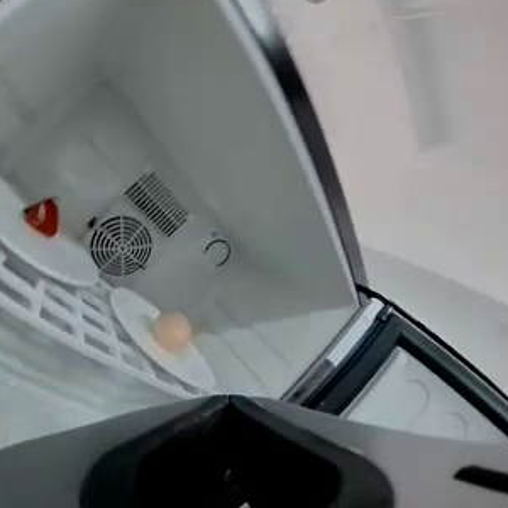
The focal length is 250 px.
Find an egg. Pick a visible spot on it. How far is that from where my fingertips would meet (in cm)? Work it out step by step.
Where the fingertips would meet: pixel (245, 391), depth ≈ 11.0 cm
Egg: pixel (170, 331), depth ≈ 26.3 cm
Ahead = object depth - fingertip depth = 26.3 - 11.0 = 15.3 cm
Right of the fingertips ≈ -7.0 cm
Down from the fingertips ≈ 0.7 cm
Total distance = √(ahead² + right² + down²) = √(15.3² + (-7.0)² + 0.7²) = 16.8 cm
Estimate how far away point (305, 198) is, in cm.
18.8
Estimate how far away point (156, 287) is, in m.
0.37
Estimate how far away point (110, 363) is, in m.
0.16
